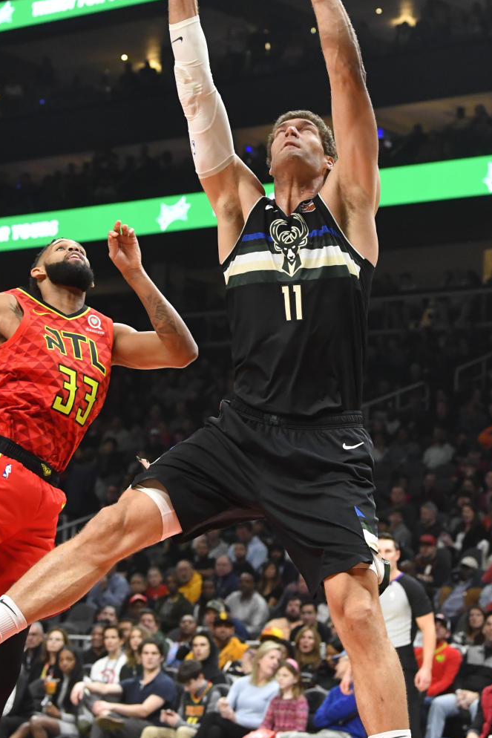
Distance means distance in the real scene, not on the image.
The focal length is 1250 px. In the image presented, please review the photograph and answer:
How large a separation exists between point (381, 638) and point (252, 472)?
2.09 feet

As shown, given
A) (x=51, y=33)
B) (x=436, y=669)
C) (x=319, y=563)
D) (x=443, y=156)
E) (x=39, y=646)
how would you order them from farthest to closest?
1. (x=51, y=33)
2. (x=443, y=156)
3. (x=39, y=646)
4. (x=436, y=669)
5. (x=319, y=563)

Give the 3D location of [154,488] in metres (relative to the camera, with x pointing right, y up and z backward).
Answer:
(-0.28, -0.37, -3.86)

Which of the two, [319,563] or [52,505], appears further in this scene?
[52,505]

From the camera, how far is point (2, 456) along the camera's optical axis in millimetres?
4738

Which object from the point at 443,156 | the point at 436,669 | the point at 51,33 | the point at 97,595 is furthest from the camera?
the point at 51,33

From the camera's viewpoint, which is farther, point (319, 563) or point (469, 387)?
point (469, 387)

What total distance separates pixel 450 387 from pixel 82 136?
8.29 meters

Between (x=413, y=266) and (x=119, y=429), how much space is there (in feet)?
26.5

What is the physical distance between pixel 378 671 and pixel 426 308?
61.4 ft

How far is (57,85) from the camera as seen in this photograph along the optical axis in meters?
28.4

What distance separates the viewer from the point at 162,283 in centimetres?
2592

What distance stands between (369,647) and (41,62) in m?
26.8

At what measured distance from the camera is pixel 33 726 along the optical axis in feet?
36.3

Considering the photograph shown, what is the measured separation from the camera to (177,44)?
173 inches

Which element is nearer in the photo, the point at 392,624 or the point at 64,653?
the point at 392,624

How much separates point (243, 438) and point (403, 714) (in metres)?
0.96

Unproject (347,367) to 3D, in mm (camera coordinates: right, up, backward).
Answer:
(327, 6, -4036)

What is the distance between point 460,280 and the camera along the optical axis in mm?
25699

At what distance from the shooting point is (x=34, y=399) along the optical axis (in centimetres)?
478

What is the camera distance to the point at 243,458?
393cm

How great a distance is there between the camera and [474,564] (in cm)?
1311

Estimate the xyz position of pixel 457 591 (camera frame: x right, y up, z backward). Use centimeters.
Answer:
(214, -225, -1276)
